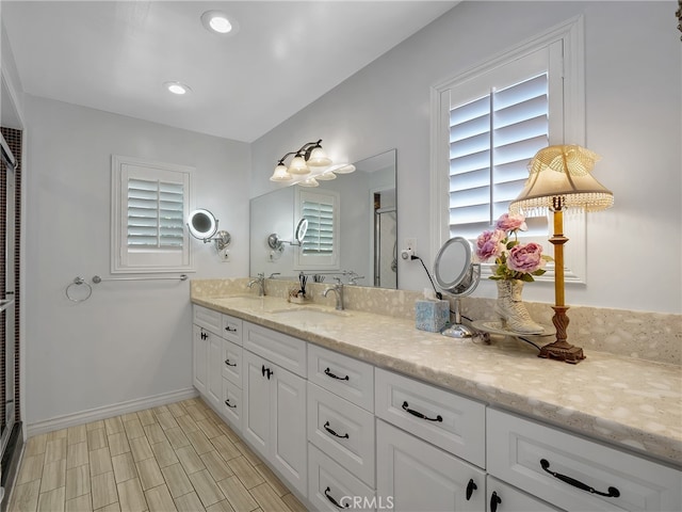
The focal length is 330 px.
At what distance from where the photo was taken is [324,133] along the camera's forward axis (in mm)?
2396

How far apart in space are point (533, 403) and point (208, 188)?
2.98 metres

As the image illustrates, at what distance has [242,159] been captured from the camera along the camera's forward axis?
10.7ft

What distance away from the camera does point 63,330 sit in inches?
94.7

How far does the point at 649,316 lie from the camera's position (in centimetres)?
105

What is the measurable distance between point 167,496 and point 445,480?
4.96 feet

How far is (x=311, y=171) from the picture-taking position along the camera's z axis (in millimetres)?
2480

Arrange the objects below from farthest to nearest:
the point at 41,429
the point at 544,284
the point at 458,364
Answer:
the point at 41,429 > the point at 544,284 > the point at 458,364

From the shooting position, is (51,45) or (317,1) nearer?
(317,1)

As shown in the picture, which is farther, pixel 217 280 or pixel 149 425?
pixel 217 280

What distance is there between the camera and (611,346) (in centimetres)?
112

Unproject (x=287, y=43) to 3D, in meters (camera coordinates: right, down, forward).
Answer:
(-0.29, -1.16, 1.81)

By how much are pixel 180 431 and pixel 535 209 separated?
258 centimetres

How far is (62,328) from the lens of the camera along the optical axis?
2402mm

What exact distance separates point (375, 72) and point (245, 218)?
6.07 ft

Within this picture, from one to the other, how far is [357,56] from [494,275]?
150cm

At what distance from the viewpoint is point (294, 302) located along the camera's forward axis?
2500mm

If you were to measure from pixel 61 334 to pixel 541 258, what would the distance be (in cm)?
303

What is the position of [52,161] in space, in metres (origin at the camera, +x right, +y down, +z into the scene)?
(-2.05, -0.67, 2.37)

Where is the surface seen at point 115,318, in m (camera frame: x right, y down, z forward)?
(-1.76, 0.49, 2.60)

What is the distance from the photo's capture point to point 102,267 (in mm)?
2547

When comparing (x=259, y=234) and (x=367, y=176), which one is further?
(x=259, y=234)

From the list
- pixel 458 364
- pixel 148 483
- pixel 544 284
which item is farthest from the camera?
pixel 148 483
